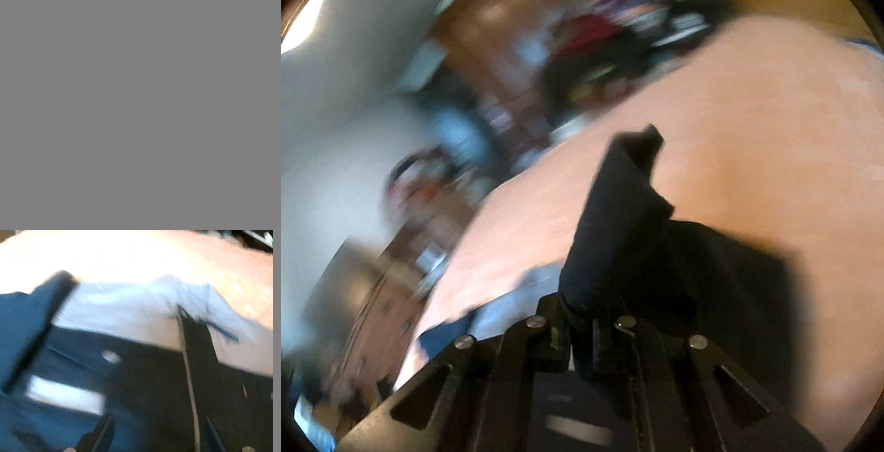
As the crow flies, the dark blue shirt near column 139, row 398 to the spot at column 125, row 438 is 0.046 metres.
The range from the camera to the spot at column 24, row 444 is 0.128 metres.
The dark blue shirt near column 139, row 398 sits 0.182 metres from the camera.
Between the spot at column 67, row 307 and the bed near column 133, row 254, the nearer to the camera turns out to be the spot at column 67, row 307.
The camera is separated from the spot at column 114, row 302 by 0.307 metres.
